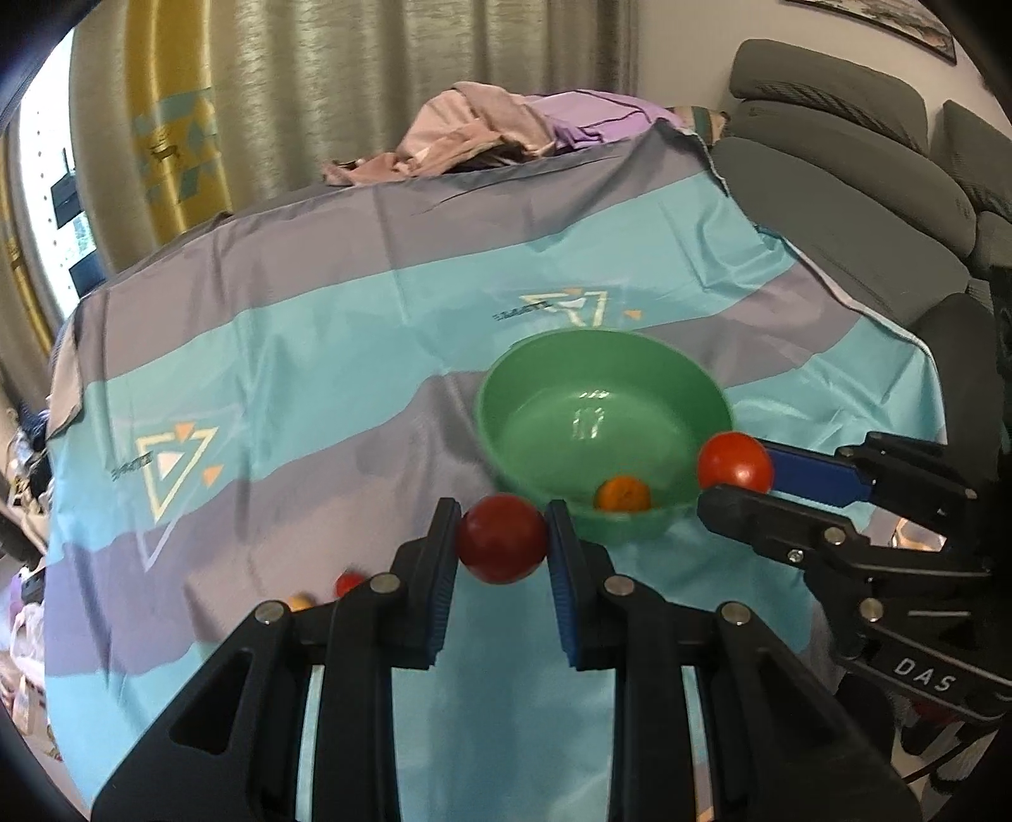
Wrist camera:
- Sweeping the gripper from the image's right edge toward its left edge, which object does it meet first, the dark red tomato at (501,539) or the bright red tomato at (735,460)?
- The bright red tomato
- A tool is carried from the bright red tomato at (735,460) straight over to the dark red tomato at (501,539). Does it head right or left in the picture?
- Left
